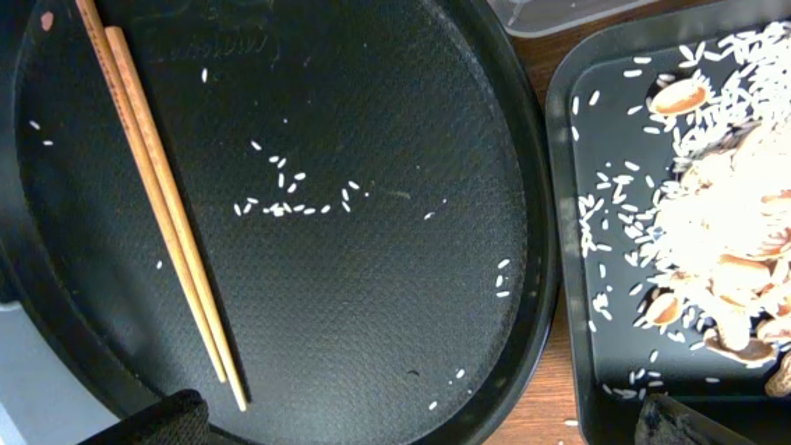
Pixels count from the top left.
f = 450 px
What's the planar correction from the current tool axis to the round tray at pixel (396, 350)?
Move the gripper 14 mm left and 91 mm down.
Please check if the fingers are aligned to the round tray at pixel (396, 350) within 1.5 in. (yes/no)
no
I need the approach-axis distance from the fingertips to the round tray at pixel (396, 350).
Around 143 mm to go.
